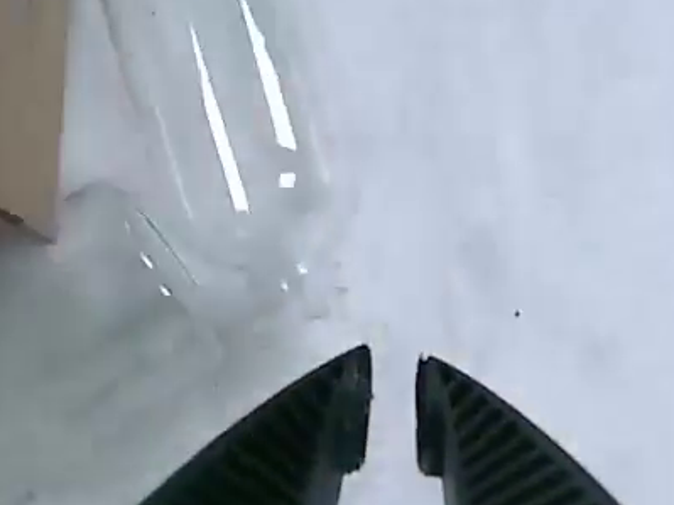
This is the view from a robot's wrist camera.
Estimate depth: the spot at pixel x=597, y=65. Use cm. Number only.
21
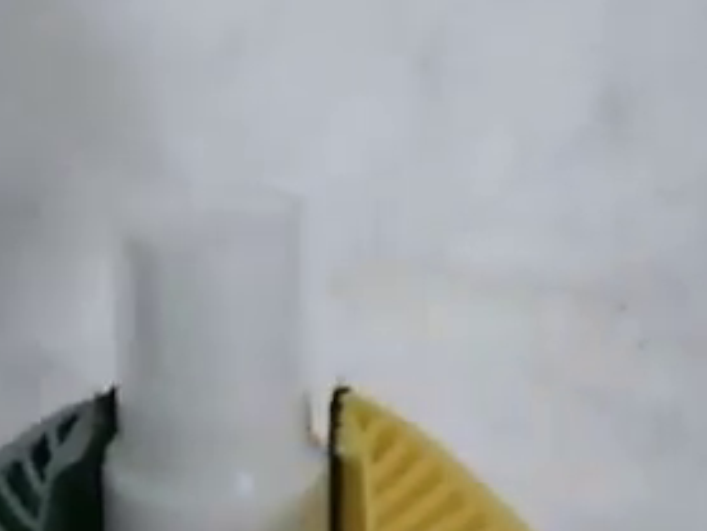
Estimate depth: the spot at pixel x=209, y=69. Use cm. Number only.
15
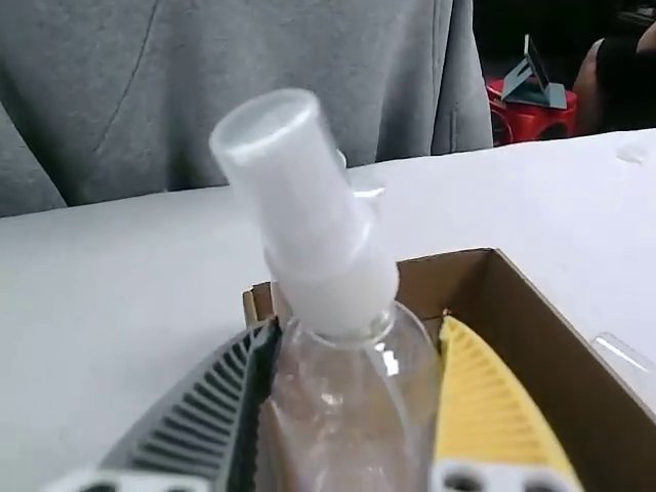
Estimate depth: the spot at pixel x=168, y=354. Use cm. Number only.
28
